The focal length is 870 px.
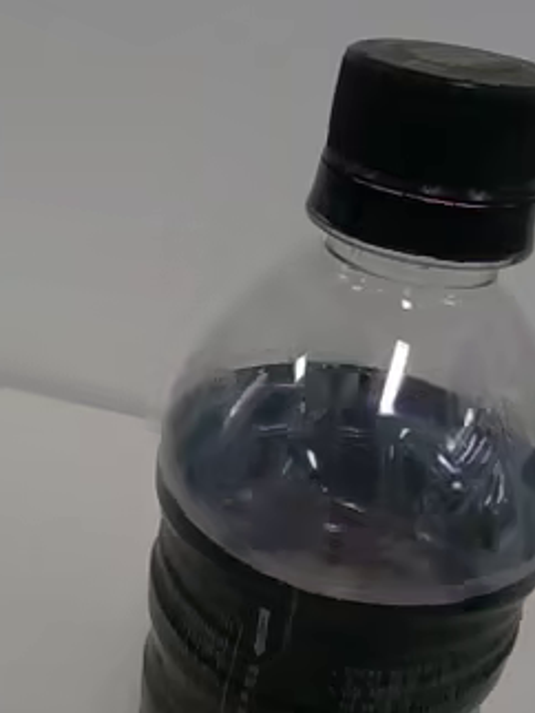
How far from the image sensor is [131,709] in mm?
235

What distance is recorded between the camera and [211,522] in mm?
117

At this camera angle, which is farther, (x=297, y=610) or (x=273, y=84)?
(x=273, y=84)

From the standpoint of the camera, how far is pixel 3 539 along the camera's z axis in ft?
0.967

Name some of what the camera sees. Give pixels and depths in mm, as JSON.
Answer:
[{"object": "bottle", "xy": [339, 658], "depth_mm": 115}]

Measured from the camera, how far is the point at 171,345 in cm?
35.8

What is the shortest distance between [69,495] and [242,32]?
0.172 meters

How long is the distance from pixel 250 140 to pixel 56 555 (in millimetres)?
158

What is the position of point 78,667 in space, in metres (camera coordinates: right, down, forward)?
(-0.056, 0.092, 0.247)

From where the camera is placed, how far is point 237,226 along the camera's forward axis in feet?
1.078

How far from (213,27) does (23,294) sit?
5.21 inches

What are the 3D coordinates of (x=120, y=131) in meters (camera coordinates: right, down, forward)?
(-0.052, -0.079, 0.321)

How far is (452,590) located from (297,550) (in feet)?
0.070

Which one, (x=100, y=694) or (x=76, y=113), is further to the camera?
(x=76, y=113)

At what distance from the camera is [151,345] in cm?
36.1

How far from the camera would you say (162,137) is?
31.9 cm

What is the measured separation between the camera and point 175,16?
0.983 ft
